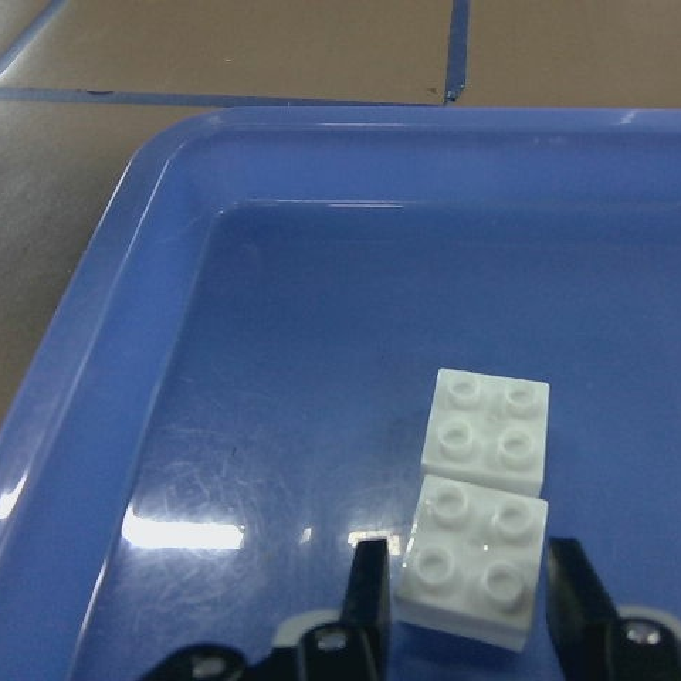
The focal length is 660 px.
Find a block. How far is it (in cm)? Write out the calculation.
Position in the image: (467, 582)
Edge pixels: (457, 633), (492, 490)
Size in the image = √((492 − 457)² + (633 − 490)²) = 147 px
True size ≈ 3.5 cm
Depth = focal length × true size / size in the image = 660 × 3.5 / 147 = 15.7 cm
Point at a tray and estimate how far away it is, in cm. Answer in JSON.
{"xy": [214, 426], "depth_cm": 20.5}
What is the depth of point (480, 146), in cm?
25.6
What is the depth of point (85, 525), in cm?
17.7
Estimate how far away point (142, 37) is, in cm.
36.6
